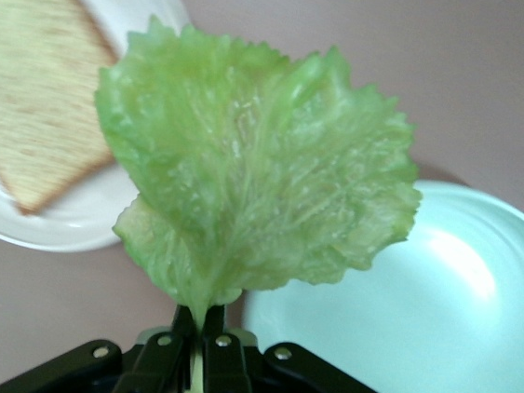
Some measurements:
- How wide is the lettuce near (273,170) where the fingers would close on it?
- Side to side, the width of the lettuce near (273,170) is about 3.7 in.
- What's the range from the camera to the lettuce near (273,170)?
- Measured from the camera, the lettuce near (273,170) is 4.5 in away.
